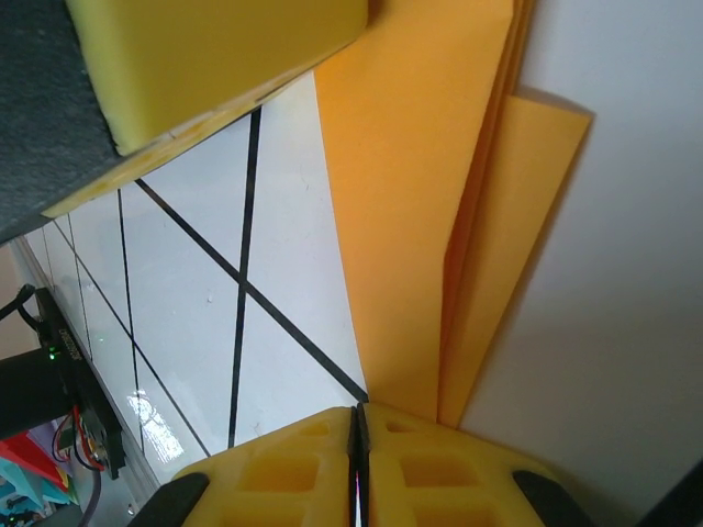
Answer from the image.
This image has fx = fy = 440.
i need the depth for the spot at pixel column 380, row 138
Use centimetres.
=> 7.3 cm
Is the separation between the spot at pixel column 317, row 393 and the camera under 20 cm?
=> yes
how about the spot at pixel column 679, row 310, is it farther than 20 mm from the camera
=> yes
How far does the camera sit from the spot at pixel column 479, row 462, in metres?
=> 0.065 m
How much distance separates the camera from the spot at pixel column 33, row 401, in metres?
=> 0.341 m
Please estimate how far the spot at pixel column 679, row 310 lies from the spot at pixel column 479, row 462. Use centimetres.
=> 3.5 cm
